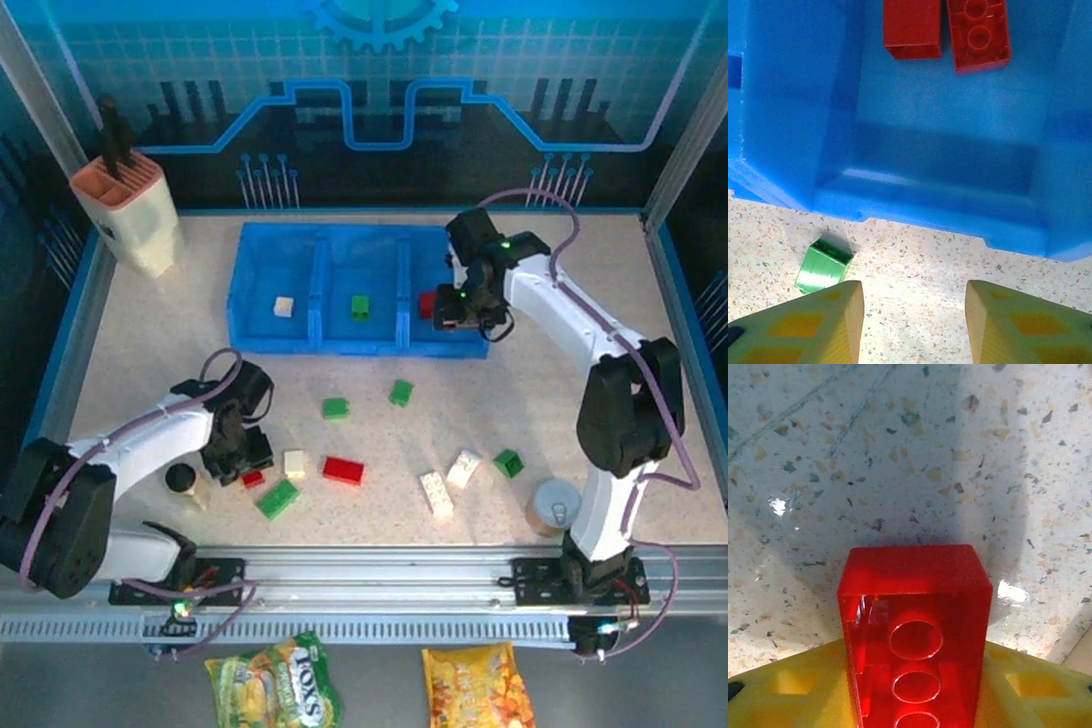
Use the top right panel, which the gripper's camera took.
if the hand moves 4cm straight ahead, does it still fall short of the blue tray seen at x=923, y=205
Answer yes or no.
yes
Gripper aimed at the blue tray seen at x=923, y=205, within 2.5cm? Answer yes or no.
yes
